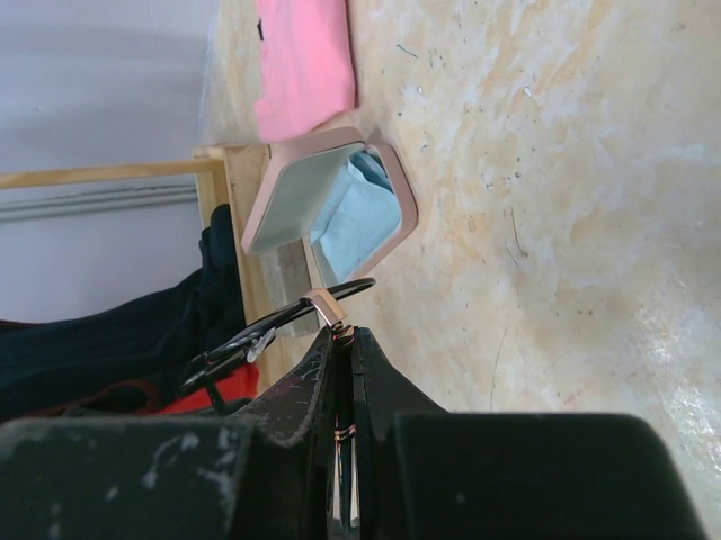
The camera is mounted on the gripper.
Input: Pixel x=448, y=156 closer than 150 mm to the lens?
A: No B: Yes
Output: A
Input: the depth at pixel x=10, y=312?
A: 6606 mm B: 819 mm C: 3293 mm D: 1642 mm
Output: B
Input: Is pixel x=621, y=188 less than 90 mm from the camera?
A: Yes B: No
Output: B
Input: Find the real distance, not the image one, between pixel x=534, y=311 and pixel x=10, y=312.
A: 1959 mm B: 463 mm C: 953 mm D: 4027 mm
Output: C
Input: Say the depth of pixel x=23, y=412.
A: 244 mm B: 487 mm C: 122 mm
Output: B
Input: How far does pixel x=317, y=353 lie from the point of view of this shot?
A: 114 mm B: 238 mm
Output: A
